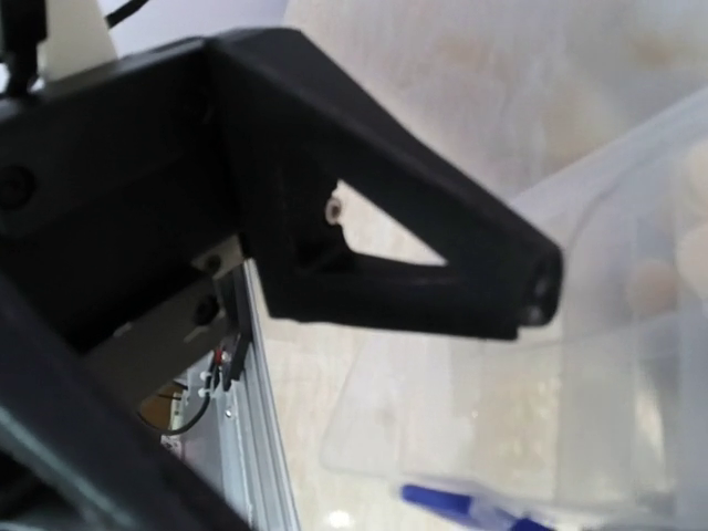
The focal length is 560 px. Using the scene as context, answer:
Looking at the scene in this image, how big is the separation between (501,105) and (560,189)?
0.04 m

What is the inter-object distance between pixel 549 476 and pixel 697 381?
0.05 metres

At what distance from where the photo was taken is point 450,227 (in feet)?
0.28

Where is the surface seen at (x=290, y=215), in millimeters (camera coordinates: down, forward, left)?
(-11, 117, 12)

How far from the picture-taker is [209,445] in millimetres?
545

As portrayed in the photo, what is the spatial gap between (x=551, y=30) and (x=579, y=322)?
0.271ft

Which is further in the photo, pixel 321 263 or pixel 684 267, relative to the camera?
pixel 321 263

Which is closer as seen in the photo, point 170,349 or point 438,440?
point 170,349

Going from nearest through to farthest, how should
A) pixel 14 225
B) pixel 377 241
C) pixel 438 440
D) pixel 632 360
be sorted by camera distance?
pixel 14 225
pixel 632 360
pixel 438 440
pixel 377 241

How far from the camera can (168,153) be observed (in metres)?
0.11

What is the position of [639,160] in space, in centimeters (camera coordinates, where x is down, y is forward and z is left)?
(-2.3, 11.2, -6.3)

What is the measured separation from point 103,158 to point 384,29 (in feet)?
0.71

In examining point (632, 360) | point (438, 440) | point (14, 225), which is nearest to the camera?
point (14, 225)

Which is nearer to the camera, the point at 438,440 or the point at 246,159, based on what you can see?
the point at 246,159

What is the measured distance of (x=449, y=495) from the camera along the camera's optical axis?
0.16 m

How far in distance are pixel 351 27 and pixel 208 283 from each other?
259 millimetres

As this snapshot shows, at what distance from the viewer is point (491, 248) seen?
83 millimetres

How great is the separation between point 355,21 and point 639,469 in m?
0.30

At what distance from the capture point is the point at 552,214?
0.14 m

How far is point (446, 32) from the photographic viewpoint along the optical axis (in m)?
0.21

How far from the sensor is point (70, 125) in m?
0.09

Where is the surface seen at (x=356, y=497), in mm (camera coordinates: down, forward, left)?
(94, 220, -3)

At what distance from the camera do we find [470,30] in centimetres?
19.2
